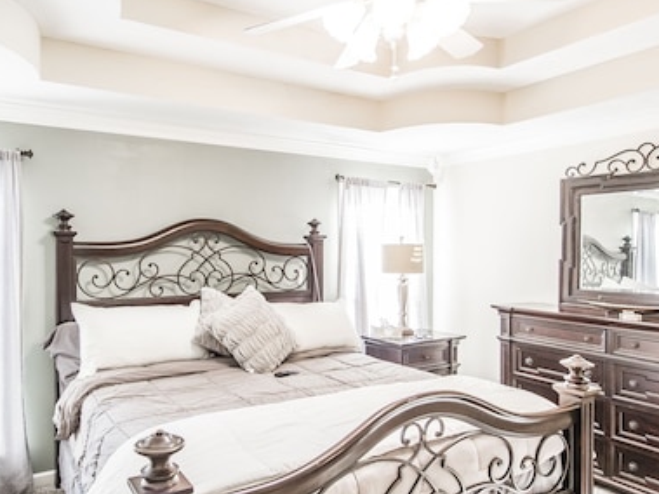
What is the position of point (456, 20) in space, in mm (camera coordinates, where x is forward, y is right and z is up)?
(2157, 491, 893)

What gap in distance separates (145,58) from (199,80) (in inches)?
13.6

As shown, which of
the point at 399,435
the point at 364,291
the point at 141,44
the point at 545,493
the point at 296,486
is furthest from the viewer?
the point at 364,291

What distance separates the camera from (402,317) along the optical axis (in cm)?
433

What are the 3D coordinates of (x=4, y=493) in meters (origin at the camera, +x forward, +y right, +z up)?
(2.97, -1.93, -1.46)

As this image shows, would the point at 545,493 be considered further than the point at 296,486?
Yes

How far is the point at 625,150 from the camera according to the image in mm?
3806

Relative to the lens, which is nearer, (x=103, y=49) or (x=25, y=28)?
(x=25, y=28)

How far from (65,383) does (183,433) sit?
159 centimetres

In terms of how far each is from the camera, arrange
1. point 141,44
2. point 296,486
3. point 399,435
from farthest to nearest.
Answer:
1. point 141,44
2. point 399,435
3. point 296,486

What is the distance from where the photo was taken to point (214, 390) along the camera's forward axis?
2.57 metres

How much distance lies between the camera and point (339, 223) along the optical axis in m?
4.51

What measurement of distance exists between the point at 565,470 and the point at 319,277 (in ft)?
7.74

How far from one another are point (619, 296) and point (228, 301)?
2.68 m

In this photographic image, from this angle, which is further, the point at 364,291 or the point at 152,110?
the point at 364,291

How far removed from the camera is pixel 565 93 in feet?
11.7

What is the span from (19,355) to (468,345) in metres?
3.66

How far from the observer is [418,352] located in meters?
4.10

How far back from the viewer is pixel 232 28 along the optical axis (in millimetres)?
2897

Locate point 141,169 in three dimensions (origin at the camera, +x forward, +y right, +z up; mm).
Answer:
(3576, -1307, 535)

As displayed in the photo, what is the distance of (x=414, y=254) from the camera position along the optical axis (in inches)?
170

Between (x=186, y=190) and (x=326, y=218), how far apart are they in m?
1.24

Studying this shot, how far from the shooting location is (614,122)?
150 inches
